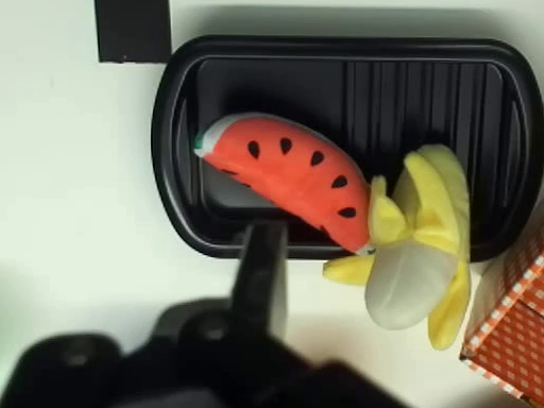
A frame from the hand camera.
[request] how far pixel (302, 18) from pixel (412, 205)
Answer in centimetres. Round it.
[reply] It's about 14 centimetres.
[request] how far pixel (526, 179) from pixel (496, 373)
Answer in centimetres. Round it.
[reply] It's about 13 centimetres.
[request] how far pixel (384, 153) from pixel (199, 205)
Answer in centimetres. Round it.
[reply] It's about 13 centimetres.
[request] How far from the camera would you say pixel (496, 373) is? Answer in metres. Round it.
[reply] I'd estimate 0.48 metres.
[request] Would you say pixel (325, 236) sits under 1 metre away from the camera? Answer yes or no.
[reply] yes
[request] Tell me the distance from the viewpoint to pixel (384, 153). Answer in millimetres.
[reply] 533 millimetres.
